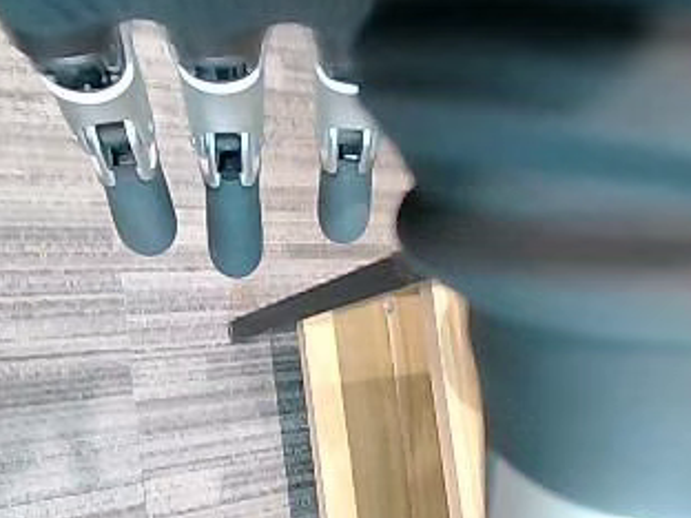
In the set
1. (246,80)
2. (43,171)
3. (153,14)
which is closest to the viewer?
(153,14)

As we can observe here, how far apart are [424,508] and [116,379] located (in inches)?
11.67

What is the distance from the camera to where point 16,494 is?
0.498 meters

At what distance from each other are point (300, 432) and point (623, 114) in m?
0.632

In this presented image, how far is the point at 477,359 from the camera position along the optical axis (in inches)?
2.64

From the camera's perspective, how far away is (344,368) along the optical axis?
57.3cm

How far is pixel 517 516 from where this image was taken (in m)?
0.067

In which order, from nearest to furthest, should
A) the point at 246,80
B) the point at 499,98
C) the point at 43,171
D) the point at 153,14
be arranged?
the point at 499,98 < the point at 153,14 < the point at 246,80 < the point at 43,171

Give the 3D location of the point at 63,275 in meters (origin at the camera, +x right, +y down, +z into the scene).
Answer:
(-0.242, 0.013, 0.555)

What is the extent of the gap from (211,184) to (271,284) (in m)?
0.512

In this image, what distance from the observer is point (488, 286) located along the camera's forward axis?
58 millimetres

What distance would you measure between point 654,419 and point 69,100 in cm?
11.4

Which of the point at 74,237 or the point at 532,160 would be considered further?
the point at 74,237

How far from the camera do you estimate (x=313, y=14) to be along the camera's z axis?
77 millimetres

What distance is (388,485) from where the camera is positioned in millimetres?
570

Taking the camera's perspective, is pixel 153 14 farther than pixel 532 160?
Yes

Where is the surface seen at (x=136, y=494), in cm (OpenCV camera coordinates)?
(-18.3, 20.6, 55.0)

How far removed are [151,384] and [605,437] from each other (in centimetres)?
56.5

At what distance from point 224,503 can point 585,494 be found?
23.10 inches

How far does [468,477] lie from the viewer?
40.9 centimetres

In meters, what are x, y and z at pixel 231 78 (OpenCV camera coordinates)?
(-0.022, -0.034, 0.133)

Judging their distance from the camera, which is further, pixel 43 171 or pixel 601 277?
pixel 43 171

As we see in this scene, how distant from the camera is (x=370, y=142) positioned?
16.4cm
